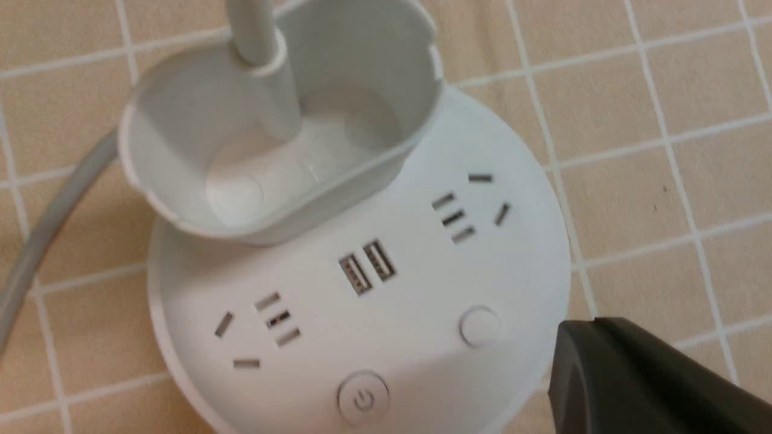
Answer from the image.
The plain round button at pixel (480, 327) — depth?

Approx. 16 cm

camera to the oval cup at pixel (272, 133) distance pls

Approx. 16 cm

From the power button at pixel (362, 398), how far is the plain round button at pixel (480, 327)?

Approx. 4 cm

